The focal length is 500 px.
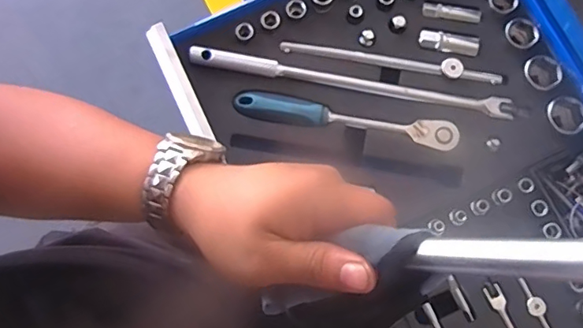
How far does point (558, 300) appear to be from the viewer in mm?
498

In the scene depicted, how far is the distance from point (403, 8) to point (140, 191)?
0.390 metres

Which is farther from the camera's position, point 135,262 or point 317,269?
point 135,262

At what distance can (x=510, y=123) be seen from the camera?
53.7cm

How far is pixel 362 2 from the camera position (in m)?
0.559

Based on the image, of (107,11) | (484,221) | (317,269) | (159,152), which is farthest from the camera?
(107,11)

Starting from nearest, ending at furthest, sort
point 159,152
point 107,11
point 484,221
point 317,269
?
point 317,269 → point 159,152 → point 484,221 → point 107,11

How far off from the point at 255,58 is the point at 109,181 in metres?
0.282

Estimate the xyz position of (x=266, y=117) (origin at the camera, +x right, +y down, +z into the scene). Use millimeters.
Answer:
(-27, -50, 546)

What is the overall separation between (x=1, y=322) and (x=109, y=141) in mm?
288

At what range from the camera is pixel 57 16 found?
5.310 feet

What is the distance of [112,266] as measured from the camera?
1.667 ft

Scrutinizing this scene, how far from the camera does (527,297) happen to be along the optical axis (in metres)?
0.501

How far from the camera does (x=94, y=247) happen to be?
50.7cm

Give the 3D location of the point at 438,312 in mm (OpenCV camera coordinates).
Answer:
(149, 151, 506)

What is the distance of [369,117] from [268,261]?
31.8cm

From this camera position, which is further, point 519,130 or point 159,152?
point 519,130

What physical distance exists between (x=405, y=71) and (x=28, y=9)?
1.523 meters

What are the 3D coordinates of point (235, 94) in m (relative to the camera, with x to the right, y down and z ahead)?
(-0.061, -0.077, 0.549)

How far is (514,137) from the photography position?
53.2 centimetres

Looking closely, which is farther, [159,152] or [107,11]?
[107,11]

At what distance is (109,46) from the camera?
166.2cm

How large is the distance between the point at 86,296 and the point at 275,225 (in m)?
0.333
